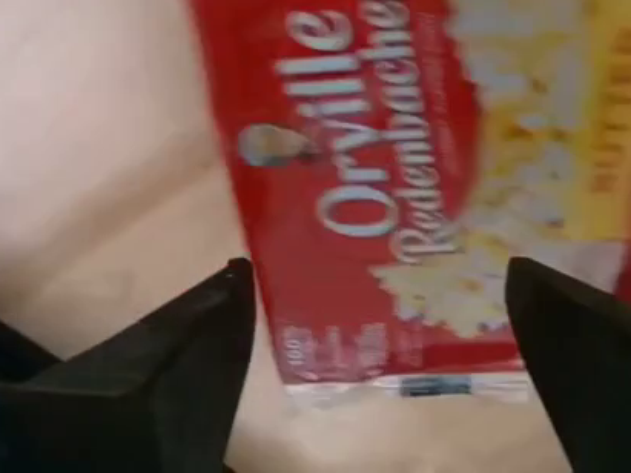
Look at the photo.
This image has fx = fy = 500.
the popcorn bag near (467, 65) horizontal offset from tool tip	right by 1.5 centimetres
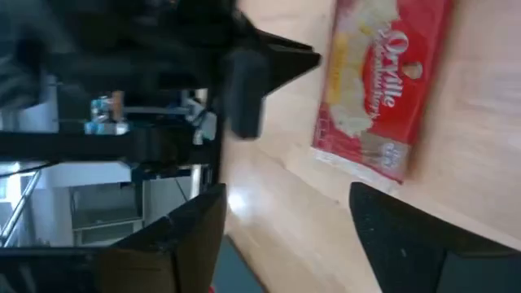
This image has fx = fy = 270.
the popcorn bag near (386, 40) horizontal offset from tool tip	right by 8.6 centimetres
